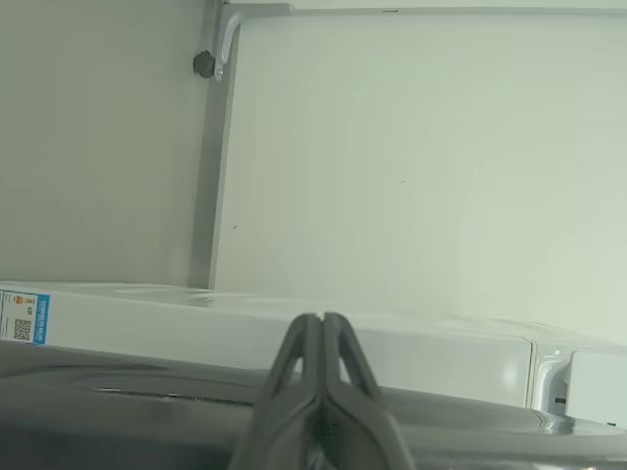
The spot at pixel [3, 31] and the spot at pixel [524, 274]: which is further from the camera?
The spot at pixel [524, 274] is further.
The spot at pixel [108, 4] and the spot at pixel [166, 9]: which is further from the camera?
The spot at pixel [166, 9] is further.
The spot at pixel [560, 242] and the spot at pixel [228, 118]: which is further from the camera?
The spot at pixel [228, 118] is further.
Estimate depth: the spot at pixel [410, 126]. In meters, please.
Somewhere near 1.087 meters.
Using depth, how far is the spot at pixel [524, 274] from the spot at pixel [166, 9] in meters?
Looks like 0.946 meters.
